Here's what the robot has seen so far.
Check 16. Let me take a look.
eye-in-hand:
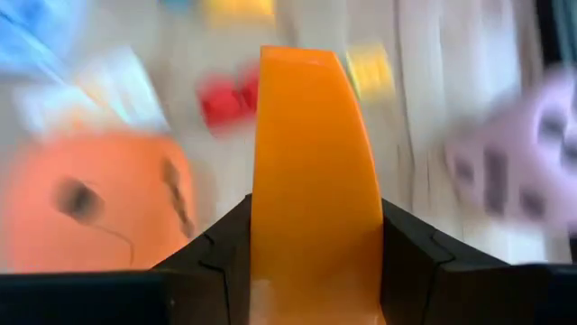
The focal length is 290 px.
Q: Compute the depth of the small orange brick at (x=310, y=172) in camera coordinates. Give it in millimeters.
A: Maybe 80mm.
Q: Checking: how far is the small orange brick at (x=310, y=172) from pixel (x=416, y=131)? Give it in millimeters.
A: They're about 204mm apart.
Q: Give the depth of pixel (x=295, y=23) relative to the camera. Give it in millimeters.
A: Around 270mm.
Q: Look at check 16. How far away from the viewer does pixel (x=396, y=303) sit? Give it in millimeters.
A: The depth is 76mm.
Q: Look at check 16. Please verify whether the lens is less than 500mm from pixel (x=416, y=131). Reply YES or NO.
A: YES
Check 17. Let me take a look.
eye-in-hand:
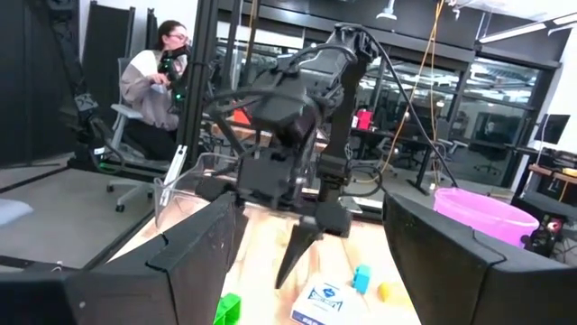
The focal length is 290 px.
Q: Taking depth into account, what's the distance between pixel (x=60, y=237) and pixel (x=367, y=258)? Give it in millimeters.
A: Around 1934mm.
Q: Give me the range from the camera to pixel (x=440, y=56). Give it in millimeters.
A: Roughly 4574mm from the viewpoint.
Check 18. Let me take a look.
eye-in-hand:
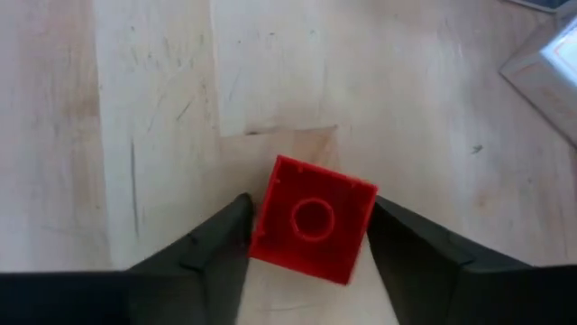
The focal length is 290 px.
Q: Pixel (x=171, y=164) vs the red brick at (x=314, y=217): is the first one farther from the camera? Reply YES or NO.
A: YES
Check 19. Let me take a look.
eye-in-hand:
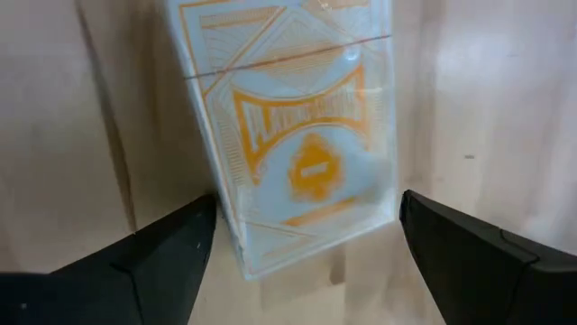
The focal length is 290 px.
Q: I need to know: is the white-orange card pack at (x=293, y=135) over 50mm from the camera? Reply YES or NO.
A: YES
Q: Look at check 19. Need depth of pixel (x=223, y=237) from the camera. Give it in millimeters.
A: Close to 117mm.
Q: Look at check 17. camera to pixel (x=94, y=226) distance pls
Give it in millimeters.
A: Maybe 1920mm.
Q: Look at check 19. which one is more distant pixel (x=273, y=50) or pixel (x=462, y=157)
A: It's pixel (x=462, y=157).
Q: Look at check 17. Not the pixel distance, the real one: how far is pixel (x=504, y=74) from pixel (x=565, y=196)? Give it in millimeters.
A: Approximately 2543mm.
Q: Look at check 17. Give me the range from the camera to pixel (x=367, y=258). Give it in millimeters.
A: It's about 560mm away.
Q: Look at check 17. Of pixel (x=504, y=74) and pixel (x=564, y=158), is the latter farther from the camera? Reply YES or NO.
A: NO
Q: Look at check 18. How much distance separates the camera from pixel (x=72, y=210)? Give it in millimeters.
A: About 110mm from the camera.
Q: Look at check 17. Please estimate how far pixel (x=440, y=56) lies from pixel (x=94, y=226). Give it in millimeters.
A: Roughly 4980mm in a straight line.
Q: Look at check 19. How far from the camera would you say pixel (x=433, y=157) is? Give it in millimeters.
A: 148mm, roughly.
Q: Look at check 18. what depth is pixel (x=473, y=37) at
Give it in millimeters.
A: Estimated at 109mm.
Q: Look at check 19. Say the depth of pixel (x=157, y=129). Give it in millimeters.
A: I'd say 97mm.
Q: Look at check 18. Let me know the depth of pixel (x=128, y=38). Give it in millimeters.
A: Estimated at 111mm.
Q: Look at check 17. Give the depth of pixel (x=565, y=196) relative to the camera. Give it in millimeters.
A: I'd say 3011mm.
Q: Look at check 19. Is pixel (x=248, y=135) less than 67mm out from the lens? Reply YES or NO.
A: NO
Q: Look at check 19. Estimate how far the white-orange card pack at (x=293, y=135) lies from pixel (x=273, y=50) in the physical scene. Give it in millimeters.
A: Around 27mm.
